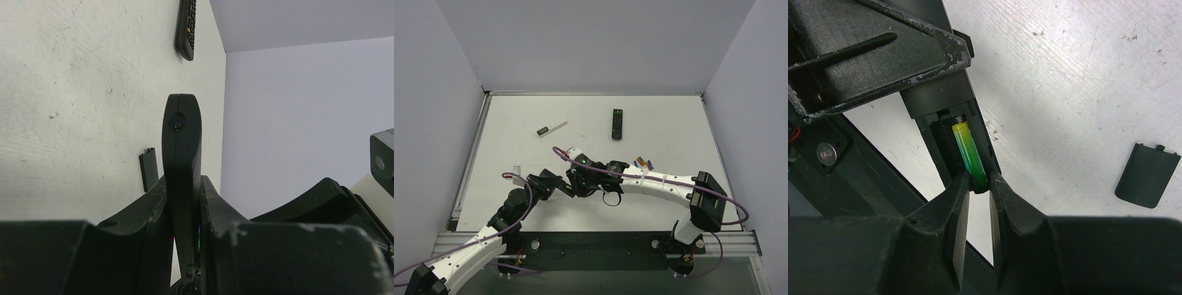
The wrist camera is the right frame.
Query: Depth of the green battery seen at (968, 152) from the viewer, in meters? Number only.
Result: 0.141
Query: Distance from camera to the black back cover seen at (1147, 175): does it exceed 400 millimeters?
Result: Nope.
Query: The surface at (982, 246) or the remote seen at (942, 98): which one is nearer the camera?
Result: remote seen at (942, 98)
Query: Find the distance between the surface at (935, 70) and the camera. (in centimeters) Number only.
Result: 11.8
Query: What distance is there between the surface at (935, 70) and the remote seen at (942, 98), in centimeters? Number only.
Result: 1.7
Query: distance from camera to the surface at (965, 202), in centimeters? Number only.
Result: 11.7
